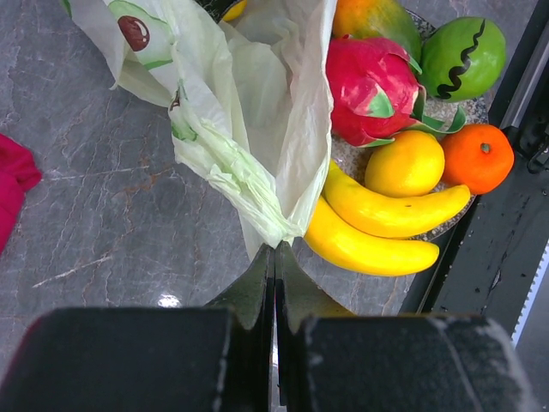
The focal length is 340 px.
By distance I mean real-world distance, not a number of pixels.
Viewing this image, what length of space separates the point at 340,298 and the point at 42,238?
0.290 m

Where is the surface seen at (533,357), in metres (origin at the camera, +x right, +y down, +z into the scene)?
(0.317, 0.187, 0.415)

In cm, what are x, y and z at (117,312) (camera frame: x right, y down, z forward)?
(-1.6, 1.1, 3.4)

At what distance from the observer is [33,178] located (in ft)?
0.947

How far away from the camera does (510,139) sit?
0.424m

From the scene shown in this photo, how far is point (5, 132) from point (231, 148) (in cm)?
26.3

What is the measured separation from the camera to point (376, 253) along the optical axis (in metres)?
0.289

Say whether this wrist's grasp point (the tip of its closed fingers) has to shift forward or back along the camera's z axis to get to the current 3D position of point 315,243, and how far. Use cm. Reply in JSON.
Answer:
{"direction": "forward", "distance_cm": 13.5}

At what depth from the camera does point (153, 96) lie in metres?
0.299

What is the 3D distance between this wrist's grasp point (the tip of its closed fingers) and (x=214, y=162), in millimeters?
47

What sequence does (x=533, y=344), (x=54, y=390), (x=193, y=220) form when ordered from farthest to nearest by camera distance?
(x=533, y=344) → (x=193, y=220) → (x=54, y=390)

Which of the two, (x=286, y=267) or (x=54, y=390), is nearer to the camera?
(x=54, y=390)

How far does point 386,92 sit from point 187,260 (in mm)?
232

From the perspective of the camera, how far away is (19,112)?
0.294 metres

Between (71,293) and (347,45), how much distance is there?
32.0cm

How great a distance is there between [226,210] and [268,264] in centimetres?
22.4

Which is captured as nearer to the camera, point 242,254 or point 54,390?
point 54,390

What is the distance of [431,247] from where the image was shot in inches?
12.51

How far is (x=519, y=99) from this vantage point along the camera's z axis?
1.427ft

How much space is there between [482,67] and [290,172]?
0.266 m

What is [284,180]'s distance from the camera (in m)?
0.170

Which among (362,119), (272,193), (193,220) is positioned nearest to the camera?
(272,193)

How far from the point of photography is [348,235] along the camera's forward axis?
283 mm

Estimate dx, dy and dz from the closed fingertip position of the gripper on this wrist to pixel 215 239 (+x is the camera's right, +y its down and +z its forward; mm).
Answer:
(-61, 13, 180)

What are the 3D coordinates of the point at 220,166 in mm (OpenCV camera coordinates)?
(-26, -18, 150)

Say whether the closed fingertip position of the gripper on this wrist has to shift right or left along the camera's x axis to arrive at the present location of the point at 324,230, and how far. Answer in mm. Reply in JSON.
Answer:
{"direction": "right", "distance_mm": 39}

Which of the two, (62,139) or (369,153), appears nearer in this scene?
(62,139)
